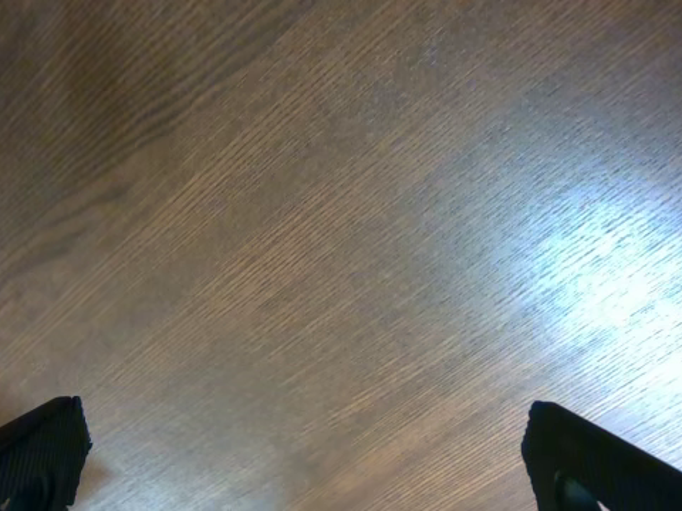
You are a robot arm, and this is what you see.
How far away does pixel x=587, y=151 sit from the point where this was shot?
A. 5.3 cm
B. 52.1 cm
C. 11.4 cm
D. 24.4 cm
D. 24.4 cm
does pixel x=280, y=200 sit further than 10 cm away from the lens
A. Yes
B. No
A. Yes
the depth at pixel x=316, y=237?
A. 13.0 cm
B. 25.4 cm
B. 25.4 cm
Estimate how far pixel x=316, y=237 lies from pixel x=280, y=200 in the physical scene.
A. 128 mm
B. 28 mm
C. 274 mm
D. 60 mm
B. 28 mm
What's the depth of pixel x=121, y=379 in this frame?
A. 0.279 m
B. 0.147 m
A. 0.279 m
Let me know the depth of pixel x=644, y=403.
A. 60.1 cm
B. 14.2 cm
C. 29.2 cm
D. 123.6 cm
C. 29.2 cm
